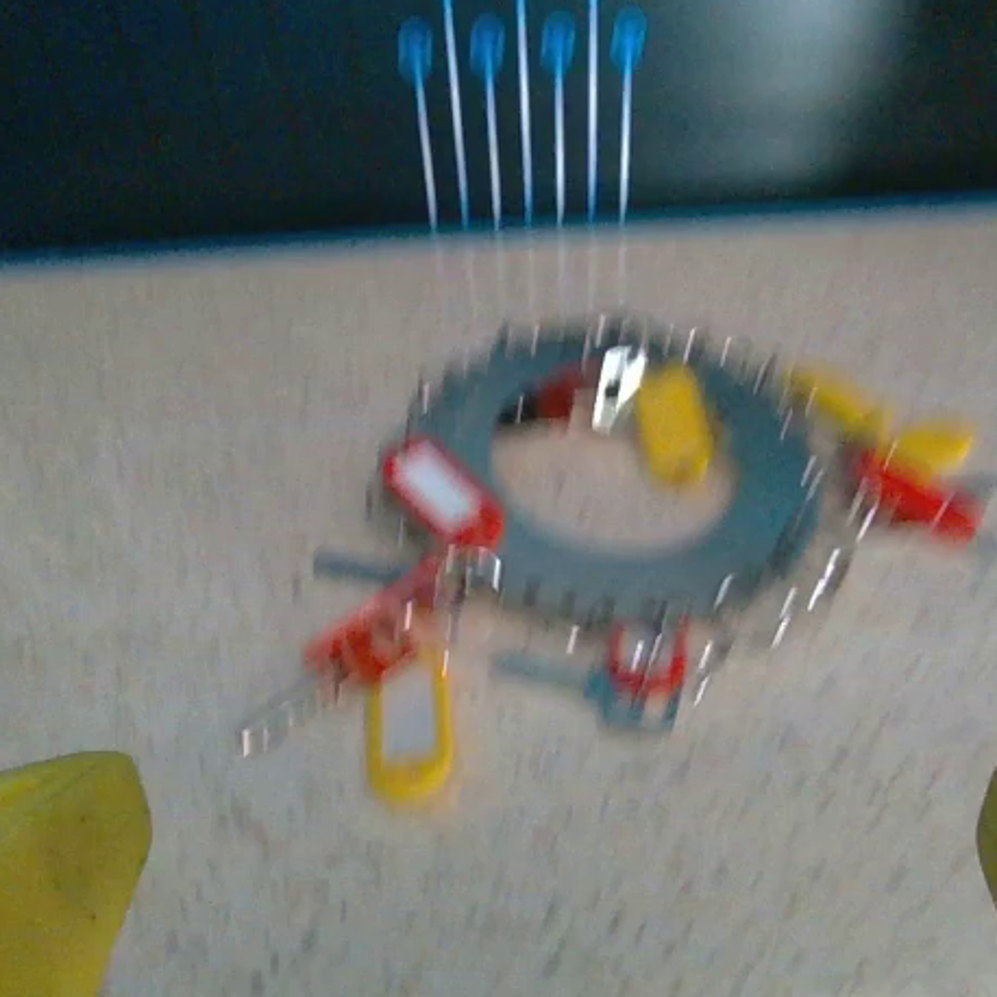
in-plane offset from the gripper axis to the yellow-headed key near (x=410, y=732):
left: 0.040 meters, then down: 0.087 meters
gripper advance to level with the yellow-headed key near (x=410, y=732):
0.104 meters
